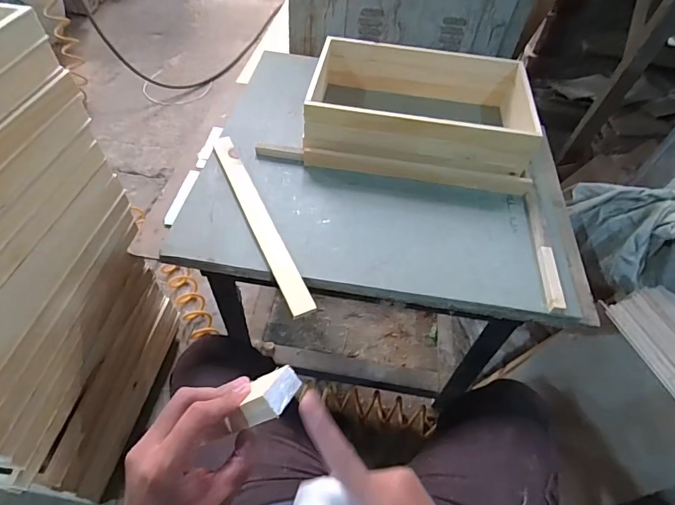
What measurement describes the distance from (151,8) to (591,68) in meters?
2.066

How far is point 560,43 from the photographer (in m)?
1.535

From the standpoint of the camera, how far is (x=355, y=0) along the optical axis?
1.327m

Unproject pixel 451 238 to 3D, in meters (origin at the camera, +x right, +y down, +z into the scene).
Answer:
(0.180, -0.022, 0.649)

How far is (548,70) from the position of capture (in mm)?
1626

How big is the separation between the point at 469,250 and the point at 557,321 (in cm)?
15.4

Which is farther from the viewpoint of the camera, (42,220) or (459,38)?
(459,38)

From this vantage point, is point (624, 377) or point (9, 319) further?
point (624, 377)

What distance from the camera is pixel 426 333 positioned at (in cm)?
107.1

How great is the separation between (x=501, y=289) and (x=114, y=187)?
609mm

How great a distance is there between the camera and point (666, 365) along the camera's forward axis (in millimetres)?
633

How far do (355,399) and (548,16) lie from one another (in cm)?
155.4

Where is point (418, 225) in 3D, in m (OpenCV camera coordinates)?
(0.131, -0.044, 0.664)

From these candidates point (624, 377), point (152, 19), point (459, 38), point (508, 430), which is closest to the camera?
point (508, 430)

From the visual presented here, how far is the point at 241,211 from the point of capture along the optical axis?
2.088 feet

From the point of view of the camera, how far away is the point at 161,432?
0.266 m

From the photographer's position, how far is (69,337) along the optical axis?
1.952 ft

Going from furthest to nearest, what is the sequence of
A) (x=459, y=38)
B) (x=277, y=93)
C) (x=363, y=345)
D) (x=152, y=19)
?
(x=152, y=19) → (x=459, y=38) → (x=363, y=345) → (x=277, y=93)

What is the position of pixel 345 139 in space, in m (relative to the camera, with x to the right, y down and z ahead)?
(0.014, -0.198, 0.720)

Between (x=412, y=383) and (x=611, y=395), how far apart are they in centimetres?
36.1

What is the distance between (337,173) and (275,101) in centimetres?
23.4

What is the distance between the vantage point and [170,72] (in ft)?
5.613

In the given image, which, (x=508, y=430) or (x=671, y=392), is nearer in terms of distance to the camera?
(x=508, y=430)
